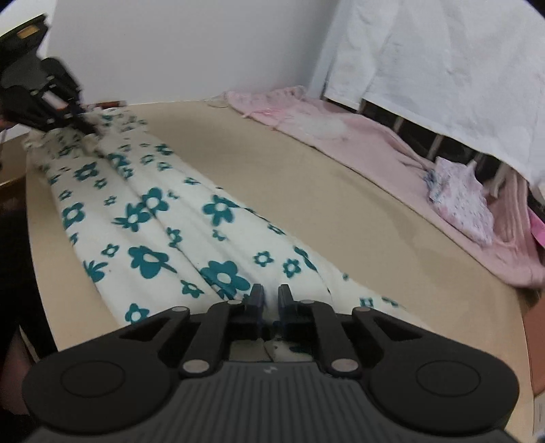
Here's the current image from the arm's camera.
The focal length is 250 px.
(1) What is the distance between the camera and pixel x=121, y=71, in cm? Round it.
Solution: 39 cm
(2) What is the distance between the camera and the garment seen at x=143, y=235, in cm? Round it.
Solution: 16 cm
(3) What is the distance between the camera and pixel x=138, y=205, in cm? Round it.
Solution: 18 cm
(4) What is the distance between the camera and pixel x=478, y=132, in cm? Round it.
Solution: 43 cm
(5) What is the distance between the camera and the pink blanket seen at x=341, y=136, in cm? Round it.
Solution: 52 cm
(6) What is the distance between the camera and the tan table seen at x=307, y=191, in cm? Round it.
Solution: 32 cm
